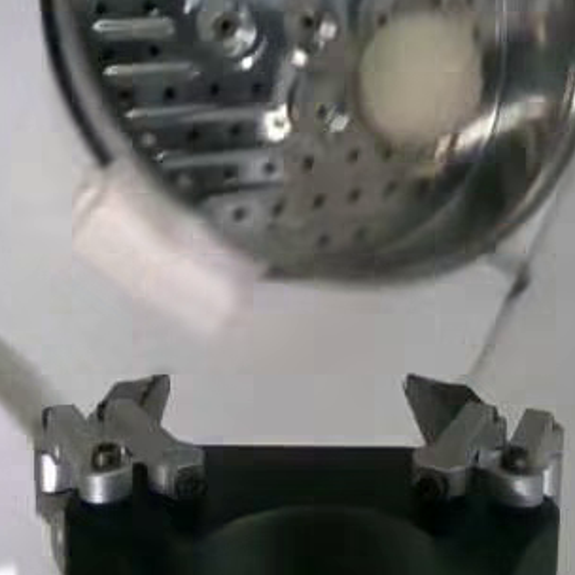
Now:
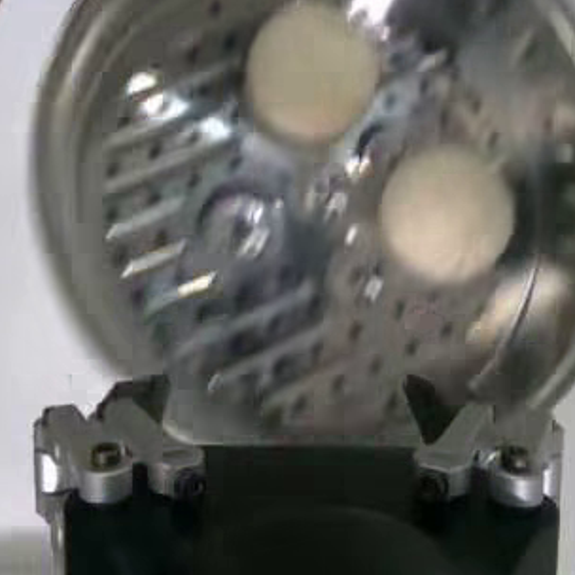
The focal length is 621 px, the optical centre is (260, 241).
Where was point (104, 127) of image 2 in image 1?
out of view
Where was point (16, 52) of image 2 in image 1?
out of view
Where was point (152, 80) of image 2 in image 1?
out of view
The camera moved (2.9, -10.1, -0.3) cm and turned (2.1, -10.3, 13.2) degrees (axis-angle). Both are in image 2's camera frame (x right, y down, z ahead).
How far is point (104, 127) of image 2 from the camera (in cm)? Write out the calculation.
Match in image 1: out of view, so can't triangulate
Depth by eye ≈ 34.9 cm
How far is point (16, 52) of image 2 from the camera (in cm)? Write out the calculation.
Match in image 1: out of view, so can't triangulate
Depth by eye ≈ 49.8 cm
